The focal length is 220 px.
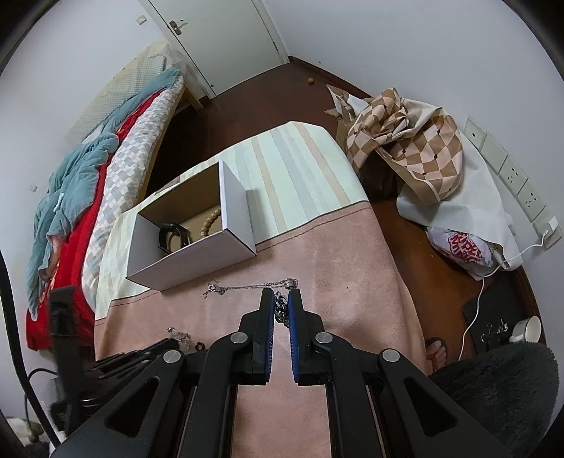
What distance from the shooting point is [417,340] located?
0.18 meters

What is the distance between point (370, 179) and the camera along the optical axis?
654mm

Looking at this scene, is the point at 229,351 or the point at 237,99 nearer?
the point at 229,351

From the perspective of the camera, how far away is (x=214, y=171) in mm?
281

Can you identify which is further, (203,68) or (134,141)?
(203,68)

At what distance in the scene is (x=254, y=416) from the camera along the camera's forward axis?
0.18 meters

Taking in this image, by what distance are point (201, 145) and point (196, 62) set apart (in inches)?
42.38

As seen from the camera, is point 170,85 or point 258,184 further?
point 170,85

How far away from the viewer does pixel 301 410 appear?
16.7 cm

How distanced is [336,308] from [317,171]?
7.29 inches

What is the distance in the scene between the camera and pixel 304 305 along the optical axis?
0.720 feet

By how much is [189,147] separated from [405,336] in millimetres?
1692

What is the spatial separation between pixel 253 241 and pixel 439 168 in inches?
21.15

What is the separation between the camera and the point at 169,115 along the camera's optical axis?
1.03 meters

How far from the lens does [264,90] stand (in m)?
1.50

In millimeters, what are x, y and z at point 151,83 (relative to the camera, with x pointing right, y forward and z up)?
(-1065, 1197, 1287)

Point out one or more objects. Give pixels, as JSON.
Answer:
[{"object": "chunky silver chain", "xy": [280, 310]}]

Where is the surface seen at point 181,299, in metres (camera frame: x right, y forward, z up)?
(-0.141, 0.279, -0.086)
